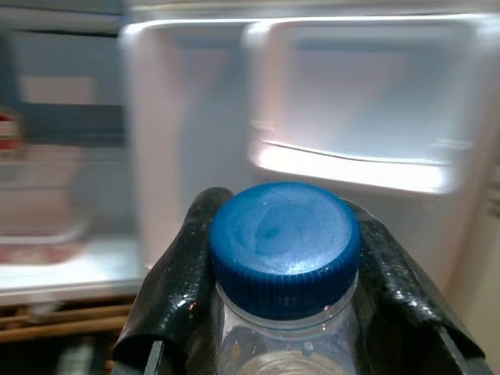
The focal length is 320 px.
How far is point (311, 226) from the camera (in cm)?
6.4
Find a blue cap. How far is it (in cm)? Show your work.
Pixel: (285, 237)
Edge pixels: (211, 251), (358, 251)
Apparent size = 358 − 211 = 147 px
True size ≈ 2.9 cm
Depth = focal length × true size ÷ apparent size = 320 × 2.9 ÷ 147 = 6.3 cm
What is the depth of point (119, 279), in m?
0.54
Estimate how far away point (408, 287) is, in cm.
5.8
